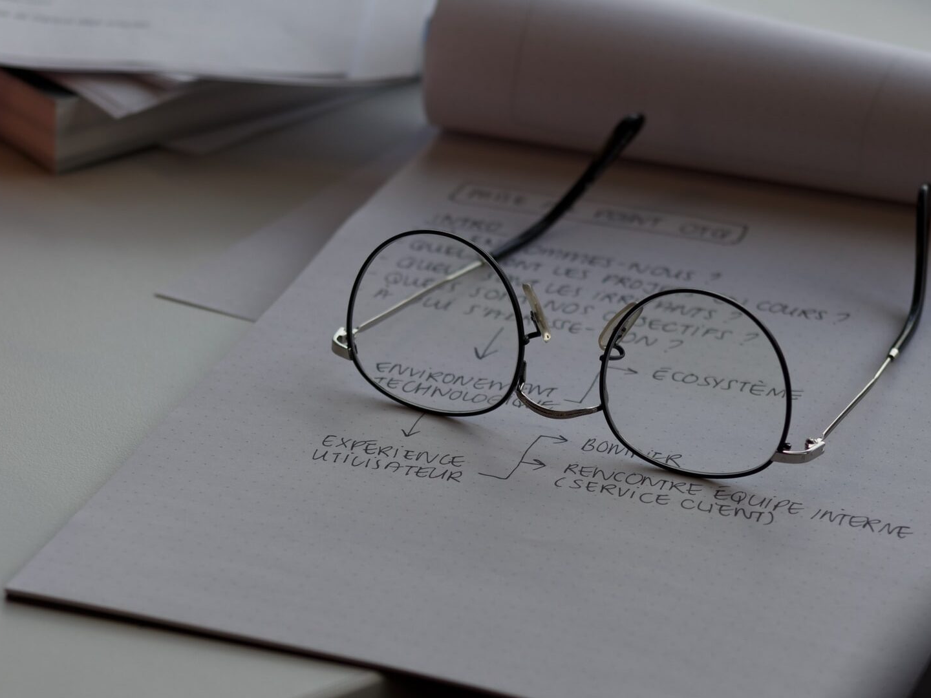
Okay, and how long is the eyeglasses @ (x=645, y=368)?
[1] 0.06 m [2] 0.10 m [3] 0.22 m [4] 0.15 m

4

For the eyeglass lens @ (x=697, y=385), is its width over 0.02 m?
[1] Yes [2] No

1

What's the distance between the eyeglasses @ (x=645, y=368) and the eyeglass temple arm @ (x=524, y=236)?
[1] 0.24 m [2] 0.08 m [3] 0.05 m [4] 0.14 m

2

